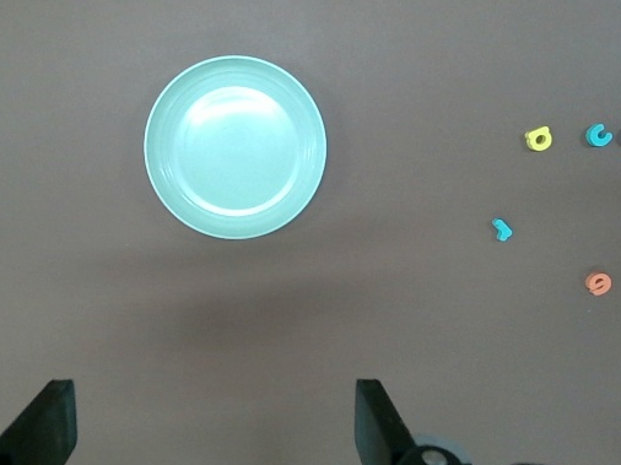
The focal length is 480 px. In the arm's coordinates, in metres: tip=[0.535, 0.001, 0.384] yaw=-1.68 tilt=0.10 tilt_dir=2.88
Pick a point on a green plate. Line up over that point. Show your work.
Green plate: at (236, 144)
Spot straight below the gripper: (242, 203)
Error right in the image ≈ -0.005 m
Error up in the image ≈ 0.067 m
Image right, in the arm's axes = (cos(yaw), sin(yaw)) = (cos(-1.68), sin(-1.68)) = (-0.109, -0.994)
Image up, in the arm's axes = (-sin(yaw), cos(yaw)) = (0.994, -0.109)
Move = error right × image right + error up × image up = -0.005 × (-0.109, -0.994) + 0.067 × (0.994, -0.109) = (0.067, -0.002) m
Goal = tip + move = (0.535, 0.001) + (0.067, -0.002) = (0.602, -0.001) m
Length of the move = √(0.067² + (-0.002)²) = 0.067 m
Already lined up (within 0.02 m)? 0.067 ≥ 0.02, so no
